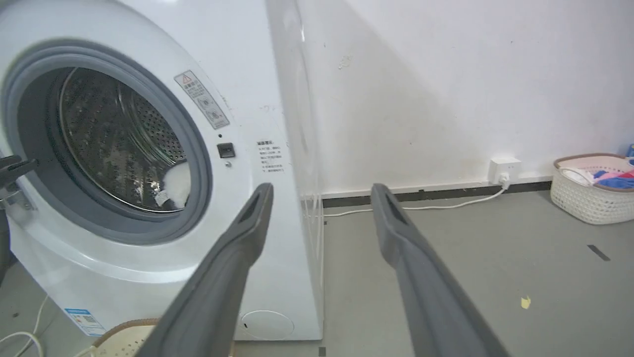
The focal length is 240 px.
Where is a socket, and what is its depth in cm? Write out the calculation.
Position in the image: (502, 165)
Endpoints: (489, 171), (520, 171)
Size in pixels = 520 - 489 = 31 px
True size ≈ 10.5 cm
Depth = focal length * true size / size in pixels = 240 * 10.5 / 31 = 81.3 cm
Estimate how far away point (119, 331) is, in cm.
47.1
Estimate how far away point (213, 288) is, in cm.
6.4
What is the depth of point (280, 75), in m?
0.290
